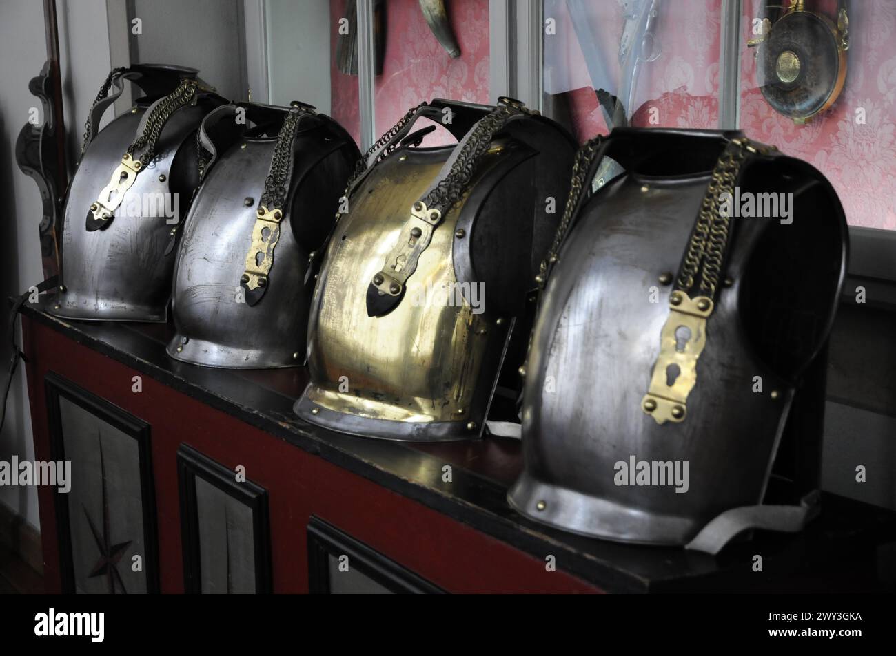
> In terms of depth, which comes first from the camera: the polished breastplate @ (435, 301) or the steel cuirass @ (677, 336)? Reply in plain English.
From the camera's viewpoint, the closer of the polished breastplate @ (435, 301) and the steel cuirass @ (677, 336) is the steel cuirass.
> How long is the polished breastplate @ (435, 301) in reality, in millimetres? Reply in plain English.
In the real world, the longest dimension of the polished breastplate @ (435, 301) is about 398 mm.
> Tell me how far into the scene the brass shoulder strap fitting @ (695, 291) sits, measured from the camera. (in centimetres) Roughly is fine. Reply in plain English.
The camera sees the brass shoulder strap fitting @ (695, 291) at a depth of 140 cm.
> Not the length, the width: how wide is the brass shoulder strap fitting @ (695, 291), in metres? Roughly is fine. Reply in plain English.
To fit around the brass shoulder strap fitting @ (695, 291), the fingers should spread 0.03 m.
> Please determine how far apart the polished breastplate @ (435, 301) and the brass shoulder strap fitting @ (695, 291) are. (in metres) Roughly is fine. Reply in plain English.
The direct distance between the polished breastplate @ (435, 301) and the brass shoulder strap fitting @ (695, 291) works out to 0.38 m.
